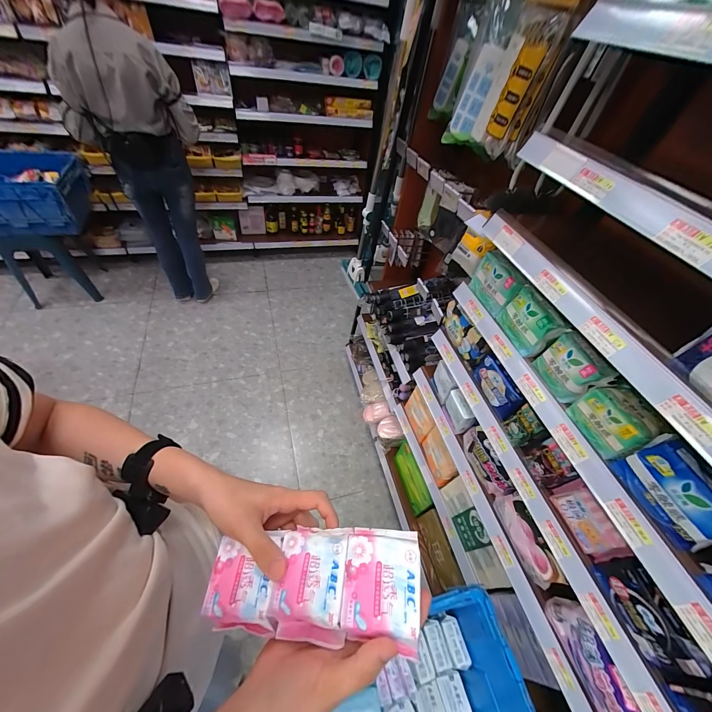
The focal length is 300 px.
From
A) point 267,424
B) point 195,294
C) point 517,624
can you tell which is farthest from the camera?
point 195,294

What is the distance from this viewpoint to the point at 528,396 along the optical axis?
1.993ft

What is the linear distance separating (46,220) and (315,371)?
1760mm

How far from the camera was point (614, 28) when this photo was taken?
0.445 meters

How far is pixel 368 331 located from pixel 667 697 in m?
1.393

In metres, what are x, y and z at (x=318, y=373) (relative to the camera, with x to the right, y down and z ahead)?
(-0.249, 0.112, 1.959)

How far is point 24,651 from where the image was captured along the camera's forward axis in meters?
0.188

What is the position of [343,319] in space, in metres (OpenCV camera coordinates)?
(-0.096, -0.285, 2.333)

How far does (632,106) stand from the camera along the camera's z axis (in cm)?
59.4

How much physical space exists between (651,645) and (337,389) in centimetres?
155.4

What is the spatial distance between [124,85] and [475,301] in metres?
1.838

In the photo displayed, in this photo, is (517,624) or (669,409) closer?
(669,409)

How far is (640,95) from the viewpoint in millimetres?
581

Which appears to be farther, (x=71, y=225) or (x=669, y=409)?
(x=71, y=225)

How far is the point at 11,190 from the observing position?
5.223 ft

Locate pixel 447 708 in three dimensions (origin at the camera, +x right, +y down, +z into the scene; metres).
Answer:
(0.214, 0.824, 0.699)

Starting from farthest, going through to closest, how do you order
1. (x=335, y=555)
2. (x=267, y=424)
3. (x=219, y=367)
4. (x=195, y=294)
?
(x=195, y=294), (x=219, y=367), (x=267, y=424), (x=335, y=555)

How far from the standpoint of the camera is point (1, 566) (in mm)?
184

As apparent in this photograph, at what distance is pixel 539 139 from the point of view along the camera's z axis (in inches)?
20.68

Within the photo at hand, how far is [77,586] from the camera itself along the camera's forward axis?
23.1 cm

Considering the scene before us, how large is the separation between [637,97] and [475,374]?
0.637 metres

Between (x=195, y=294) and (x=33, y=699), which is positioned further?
(x=195, y=294)

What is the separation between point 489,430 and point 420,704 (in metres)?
0.652
